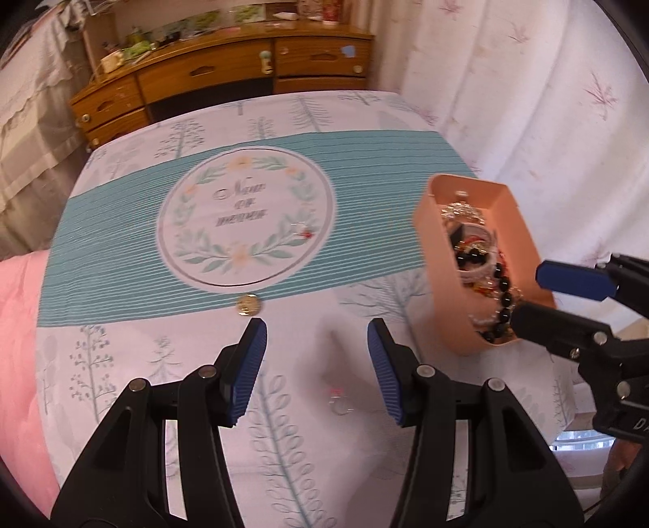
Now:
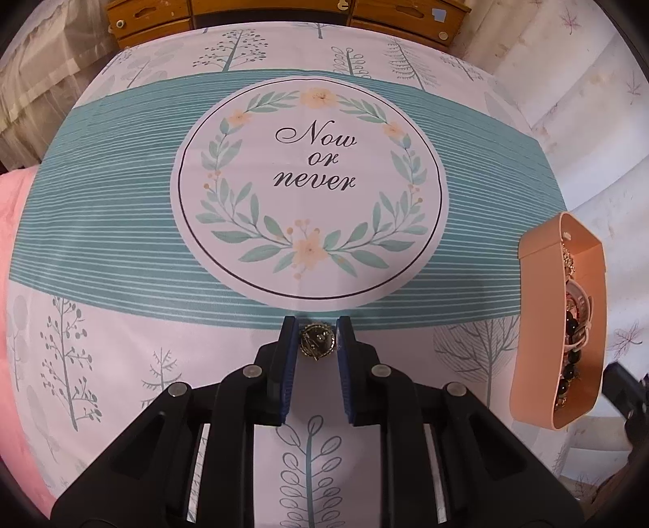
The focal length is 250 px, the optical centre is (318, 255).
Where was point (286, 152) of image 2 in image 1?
[222, 204]
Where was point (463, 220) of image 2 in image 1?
[350, 214]
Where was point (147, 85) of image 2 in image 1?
[126, 176]
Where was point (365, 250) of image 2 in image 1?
[276, 250]
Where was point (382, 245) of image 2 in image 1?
[287, 244]
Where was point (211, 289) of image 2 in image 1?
[188, 291]
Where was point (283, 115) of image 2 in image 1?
[218, 182]
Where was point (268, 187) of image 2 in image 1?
[213, 227]
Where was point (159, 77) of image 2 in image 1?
[132, 168]
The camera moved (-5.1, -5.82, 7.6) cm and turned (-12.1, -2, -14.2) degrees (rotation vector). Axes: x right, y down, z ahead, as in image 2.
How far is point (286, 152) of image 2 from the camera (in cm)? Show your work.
Match in image 1: (222, 204)
Lens distortion: too large to triangulate
Estimated depth ≈ 16.2 cm
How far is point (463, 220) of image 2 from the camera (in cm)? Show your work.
Match in image 1: (350, 214)
Lens distortion: too large to triangulate
Estimated depth ≈ 16.4 cm
